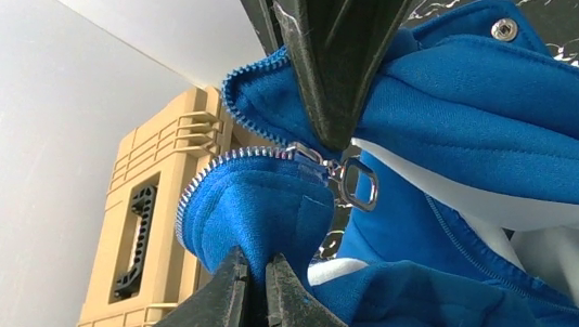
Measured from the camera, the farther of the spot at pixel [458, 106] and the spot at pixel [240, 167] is the spot at pixel [458, 106].
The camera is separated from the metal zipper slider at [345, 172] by 19.0 cm.
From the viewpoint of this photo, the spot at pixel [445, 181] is 20.0 cm away.
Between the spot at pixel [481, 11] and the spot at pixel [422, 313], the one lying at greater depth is the spot at pixel [481, 11].
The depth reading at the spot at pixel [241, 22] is 89.1 cm.
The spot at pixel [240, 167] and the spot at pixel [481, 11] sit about 19.8 cm from each other.
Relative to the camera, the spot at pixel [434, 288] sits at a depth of 21.8 cm.
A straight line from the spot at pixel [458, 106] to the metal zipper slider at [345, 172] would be 5.2 cm long.
